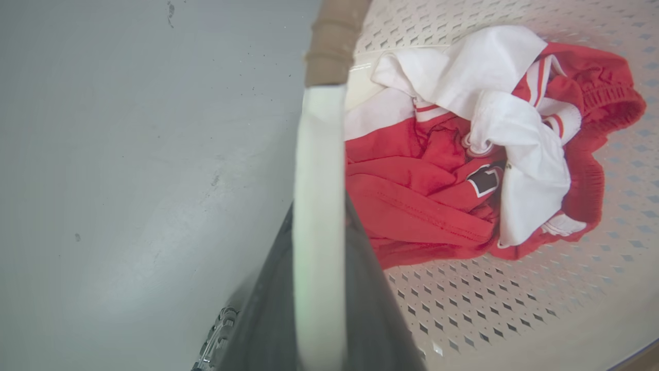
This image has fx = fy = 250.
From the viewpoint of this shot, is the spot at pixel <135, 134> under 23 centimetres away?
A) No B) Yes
A

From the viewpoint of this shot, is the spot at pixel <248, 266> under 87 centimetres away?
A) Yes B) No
A

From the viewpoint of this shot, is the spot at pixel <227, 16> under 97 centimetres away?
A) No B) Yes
B

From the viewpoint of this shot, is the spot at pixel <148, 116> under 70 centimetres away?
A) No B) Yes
B

